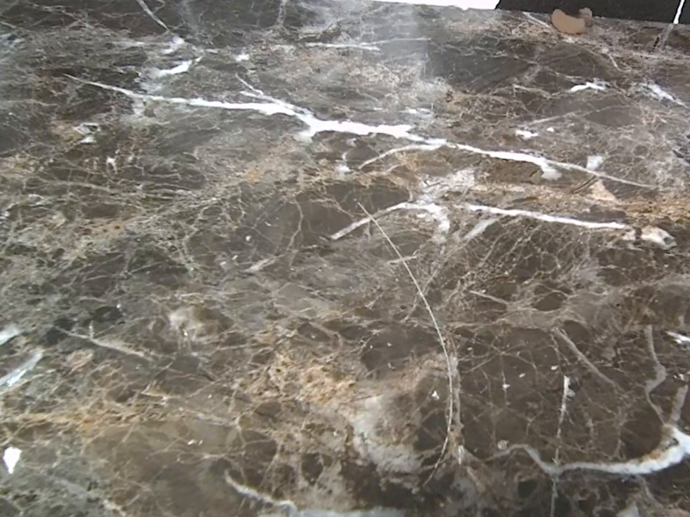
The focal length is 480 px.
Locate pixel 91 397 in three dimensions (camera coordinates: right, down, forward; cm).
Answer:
(-8.9, 4.8, 19.0)

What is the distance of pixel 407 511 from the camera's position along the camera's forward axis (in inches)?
6.01

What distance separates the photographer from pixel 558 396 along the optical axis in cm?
17.3

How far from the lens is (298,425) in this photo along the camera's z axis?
0.176m

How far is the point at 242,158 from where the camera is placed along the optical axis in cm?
27.1

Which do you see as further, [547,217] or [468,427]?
[547,217]

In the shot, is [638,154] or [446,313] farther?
[638,154]

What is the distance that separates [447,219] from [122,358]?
5.90 inches

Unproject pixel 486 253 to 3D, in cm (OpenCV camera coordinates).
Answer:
(6.9, -0.2, 22.0)

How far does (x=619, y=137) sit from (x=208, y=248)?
0.239m

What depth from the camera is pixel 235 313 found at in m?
0.209

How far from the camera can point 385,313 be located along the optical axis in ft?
0.668

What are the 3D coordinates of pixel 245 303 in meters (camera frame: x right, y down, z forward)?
(-0.039, 0.019, 0.212)

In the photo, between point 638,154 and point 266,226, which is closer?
point 266,226

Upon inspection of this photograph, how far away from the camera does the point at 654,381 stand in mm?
173

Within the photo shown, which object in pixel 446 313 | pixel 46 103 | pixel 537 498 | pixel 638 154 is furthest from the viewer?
pixel 46 103

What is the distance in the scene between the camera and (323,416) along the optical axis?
177mm

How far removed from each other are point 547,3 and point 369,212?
0.266 meters

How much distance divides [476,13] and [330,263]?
0.252 meters

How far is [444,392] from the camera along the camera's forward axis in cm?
17.8

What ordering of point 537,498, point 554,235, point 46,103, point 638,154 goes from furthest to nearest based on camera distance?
1. point 46,103
2. point 638,154
3. point 554,235
4. point 537,498

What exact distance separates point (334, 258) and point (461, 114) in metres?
0.128

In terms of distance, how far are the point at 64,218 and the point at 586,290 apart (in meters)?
0.240
